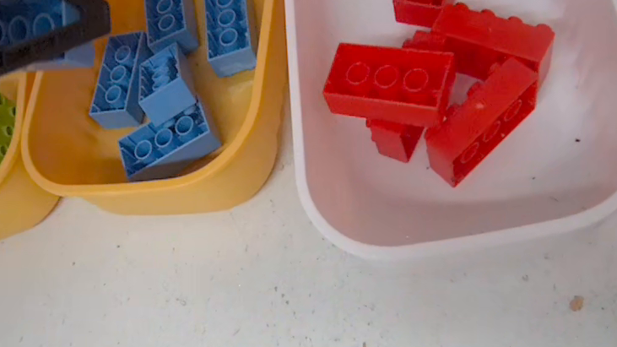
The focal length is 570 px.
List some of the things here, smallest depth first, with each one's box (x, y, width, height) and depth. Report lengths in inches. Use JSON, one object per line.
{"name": "red toy brick", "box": [324, 43, 131, 84], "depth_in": 11.7}
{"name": "red toy brick", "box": [425, 58, 114, 129], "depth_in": 11.8}
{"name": "red toy brick", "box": [432, 3, 123, 80], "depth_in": 12.4}
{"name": "red toy brick", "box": [366, 120, 59, 42], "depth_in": 12.6}

